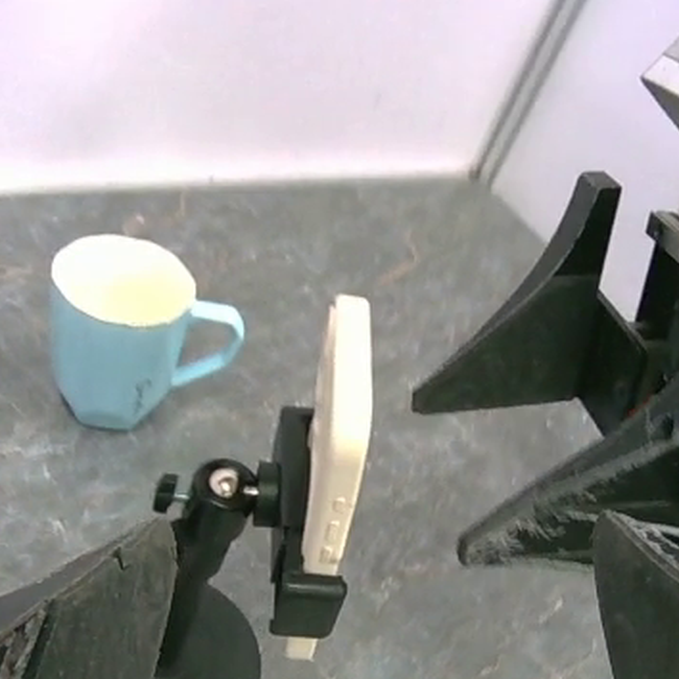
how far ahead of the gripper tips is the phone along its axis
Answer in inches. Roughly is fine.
3

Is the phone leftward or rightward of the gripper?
left

